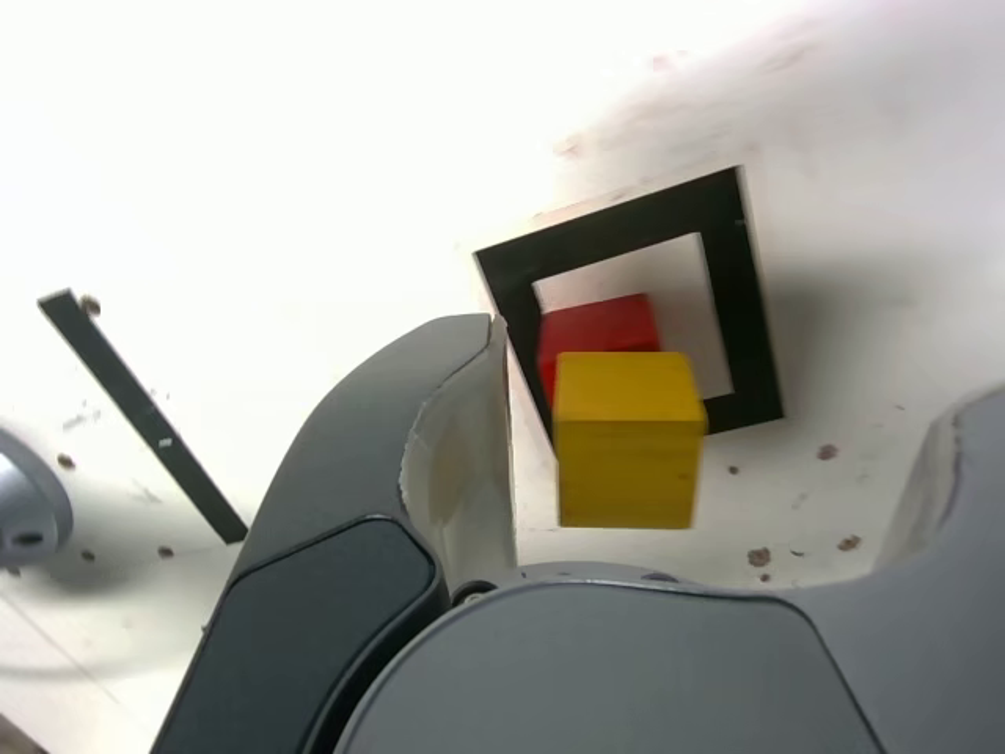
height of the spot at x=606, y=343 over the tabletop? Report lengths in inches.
Its height is 1.4 inches.

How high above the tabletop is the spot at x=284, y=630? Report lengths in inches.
It's 7.2 inches up.

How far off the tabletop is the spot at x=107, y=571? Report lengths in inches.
Its height is 0.0 inches.

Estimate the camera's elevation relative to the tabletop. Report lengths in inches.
It's 8.7 inches up.

